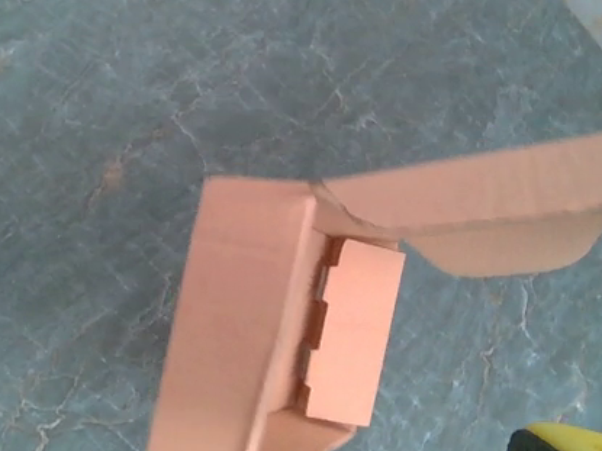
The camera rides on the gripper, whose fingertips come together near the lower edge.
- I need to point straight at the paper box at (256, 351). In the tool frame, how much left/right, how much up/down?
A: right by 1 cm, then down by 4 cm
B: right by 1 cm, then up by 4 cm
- A
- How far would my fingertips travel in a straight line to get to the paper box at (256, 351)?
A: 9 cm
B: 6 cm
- A
